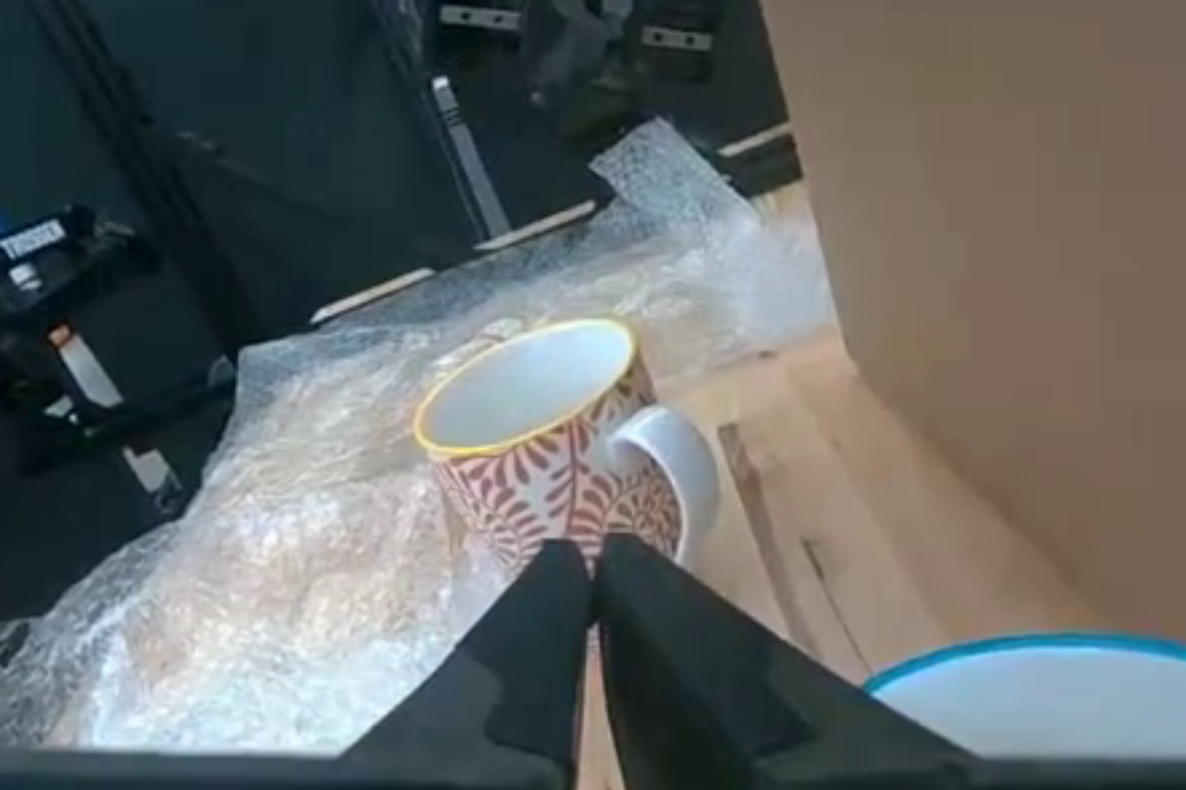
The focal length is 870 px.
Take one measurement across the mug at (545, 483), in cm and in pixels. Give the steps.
Actual size ≈ 7.7 cm
Endpoints: (472, 531), (660, 408)
Size in the image = √((660 - 472)² + (531 - 408)²) = 225 px
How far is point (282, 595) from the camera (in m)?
0.461
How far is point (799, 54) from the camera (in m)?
0.331
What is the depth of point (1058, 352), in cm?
21.7
